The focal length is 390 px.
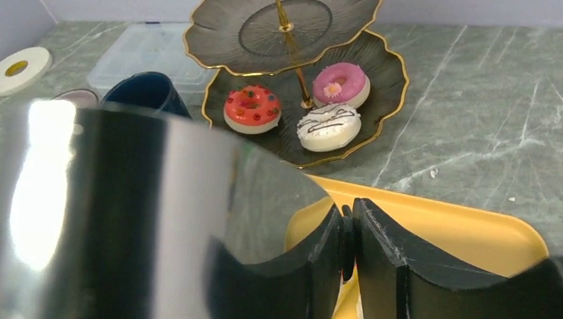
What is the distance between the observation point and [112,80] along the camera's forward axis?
57.0 cm

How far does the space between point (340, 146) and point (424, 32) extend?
0.249 meters

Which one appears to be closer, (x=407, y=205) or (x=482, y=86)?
(x=407, y=205)

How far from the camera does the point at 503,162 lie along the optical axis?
382 mm

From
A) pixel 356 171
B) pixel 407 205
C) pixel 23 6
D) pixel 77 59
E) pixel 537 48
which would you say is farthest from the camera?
pixel 23 6

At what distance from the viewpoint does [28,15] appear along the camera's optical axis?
2.601 feet

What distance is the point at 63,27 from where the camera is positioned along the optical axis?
2.631 ft

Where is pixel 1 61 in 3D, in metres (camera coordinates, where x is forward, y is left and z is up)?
(0.749, 0.522, 0.184)

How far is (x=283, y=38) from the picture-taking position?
39.8 cm

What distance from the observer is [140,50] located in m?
0.599

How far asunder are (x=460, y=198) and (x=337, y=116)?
0.490 feet

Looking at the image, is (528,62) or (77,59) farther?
(77,59)

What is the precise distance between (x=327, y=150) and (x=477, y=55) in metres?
0.247

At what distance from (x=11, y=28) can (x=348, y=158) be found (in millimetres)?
727

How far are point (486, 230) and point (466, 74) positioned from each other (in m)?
0.214

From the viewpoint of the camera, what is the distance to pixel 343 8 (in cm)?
38.9

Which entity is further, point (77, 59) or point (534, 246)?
point (77, 59)

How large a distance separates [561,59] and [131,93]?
525 millimetres

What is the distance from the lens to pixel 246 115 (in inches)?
18.02

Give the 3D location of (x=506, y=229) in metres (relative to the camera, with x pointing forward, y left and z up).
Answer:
(0.338, -0.204, -0.063)

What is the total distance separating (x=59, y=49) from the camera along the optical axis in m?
0.748

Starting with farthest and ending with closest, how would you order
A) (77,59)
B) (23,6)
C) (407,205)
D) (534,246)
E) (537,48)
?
(23,6), (77,59), (537,48), (407,205), (534,246)

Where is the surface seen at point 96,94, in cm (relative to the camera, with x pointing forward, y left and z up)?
(62.1, 28.7, 10.2)
